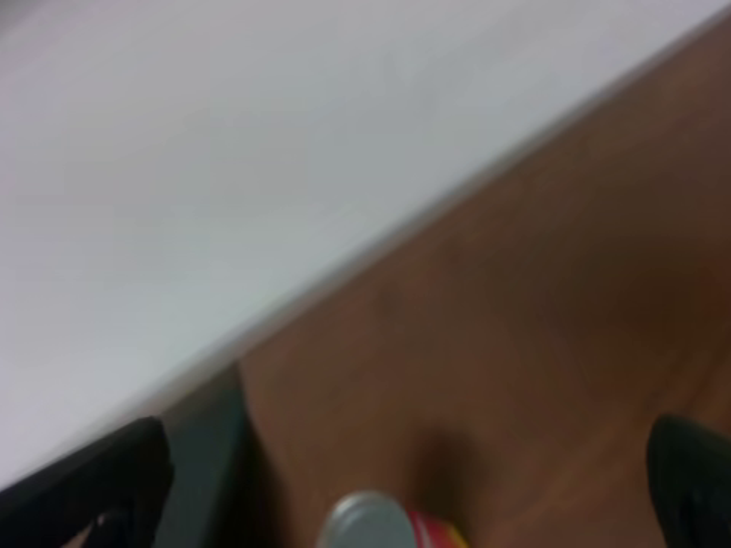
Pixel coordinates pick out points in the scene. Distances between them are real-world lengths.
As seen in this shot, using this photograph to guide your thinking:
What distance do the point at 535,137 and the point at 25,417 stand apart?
0.706 metres

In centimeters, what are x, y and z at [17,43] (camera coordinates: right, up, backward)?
(-26.8, 17.9, -39.9)

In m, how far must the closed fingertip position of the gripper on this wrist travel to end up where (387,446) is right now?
0.358

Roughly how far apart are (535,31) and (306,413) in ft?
1.473

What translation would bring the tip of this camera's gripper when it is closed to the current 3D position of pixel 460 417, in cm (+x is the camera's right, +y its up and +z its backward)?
(7.4, -8.7, -31.9)

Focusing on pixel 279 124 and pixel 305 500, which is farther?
pixel 279 124

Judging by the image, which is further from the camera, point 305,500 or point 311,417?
point 311,417

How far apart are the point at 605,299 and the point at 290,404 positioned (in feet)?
1.054

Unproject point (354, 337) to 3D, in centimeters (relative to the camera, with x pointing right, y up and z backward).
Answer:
(-1.1, -6.6, -52.3)

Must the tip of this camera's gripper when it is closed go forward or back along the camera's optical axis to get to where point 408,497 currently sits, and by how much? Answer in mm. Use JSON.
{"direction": "forward", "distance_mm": 304}

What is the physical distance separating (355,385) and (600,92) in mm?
423

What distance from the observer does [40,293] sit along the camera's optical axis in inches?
21.20

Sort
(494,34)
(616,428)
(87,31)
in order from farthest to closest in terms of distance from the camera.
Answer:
(494,34) > (87,31) > (616,428)

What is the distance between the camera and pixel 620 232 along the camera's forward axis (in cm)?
43.2

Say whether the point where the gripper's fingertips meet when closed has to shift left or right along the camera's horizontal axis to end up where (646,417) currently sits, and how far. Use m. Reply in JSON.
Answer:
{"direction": "right", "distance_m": 0.195}

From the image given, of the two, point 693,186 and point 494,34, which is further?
point 494,34

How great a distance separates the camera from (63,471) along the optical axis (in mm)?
73

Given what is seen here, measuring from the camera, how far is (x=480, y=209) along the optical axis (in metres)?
0.532

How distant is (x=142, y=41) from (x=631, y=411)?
1.583 feet

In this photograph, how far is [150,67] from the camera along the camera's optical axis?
0.429 metres

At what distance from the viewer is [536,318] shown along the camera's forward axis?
42.8cm

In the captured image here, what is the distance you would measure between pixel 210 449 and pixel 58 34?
0.387 m

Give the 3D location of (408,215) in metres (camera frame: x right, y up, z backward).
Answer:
(0.053, 0.069, -0.584)

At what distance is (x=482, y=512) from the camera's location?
1.193ft

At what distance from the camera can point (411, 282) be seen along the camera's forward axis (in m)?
0.524

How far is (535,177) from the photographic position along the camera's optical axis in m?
0.519

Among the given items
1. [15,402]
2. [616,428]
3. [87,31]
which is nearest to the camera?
[616,428]
